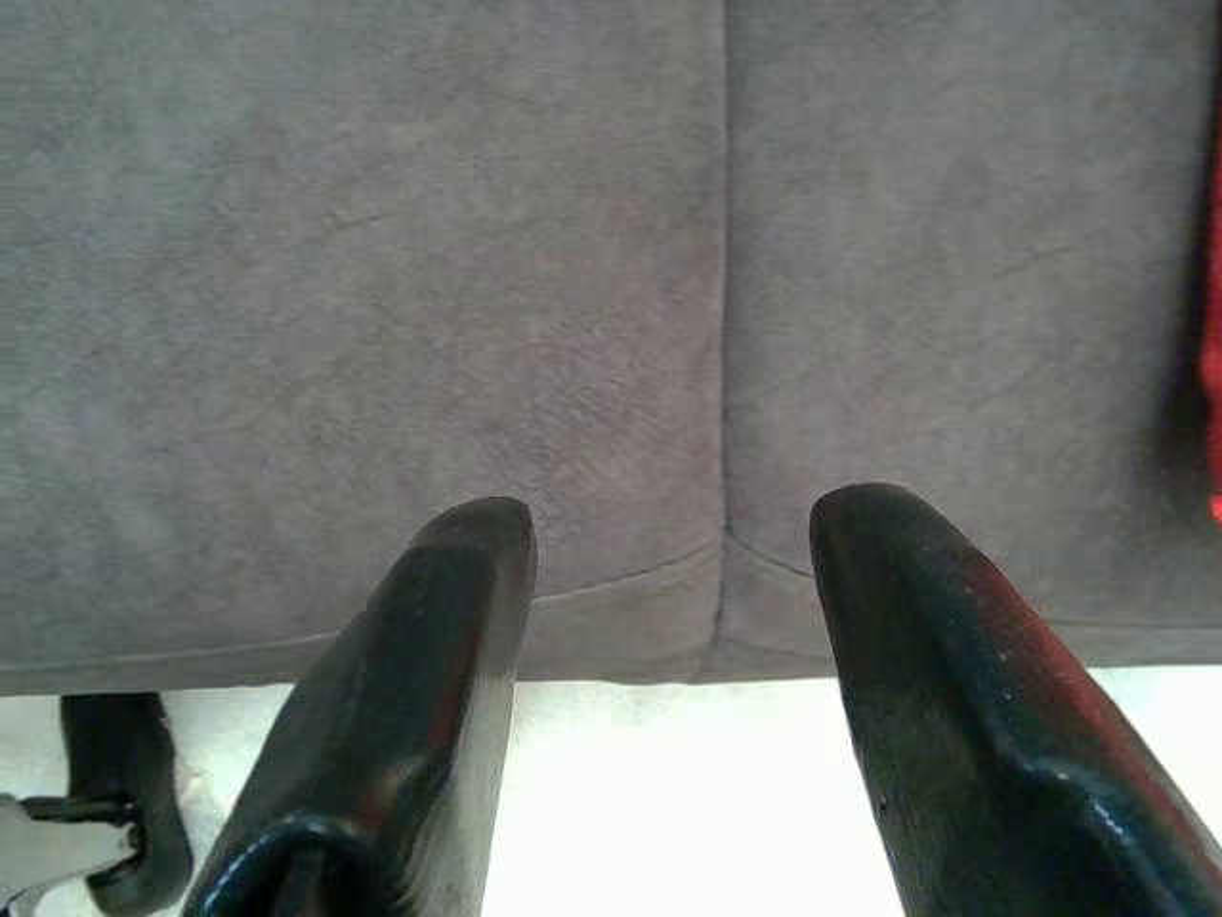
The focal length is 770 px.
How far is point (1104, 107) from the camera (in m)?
0.252
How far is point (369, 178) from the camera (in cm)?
22.7
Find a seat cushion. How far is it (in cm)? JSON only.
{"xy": [367, 262], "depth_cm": 22.8}
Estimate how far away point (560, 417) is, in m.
0.245
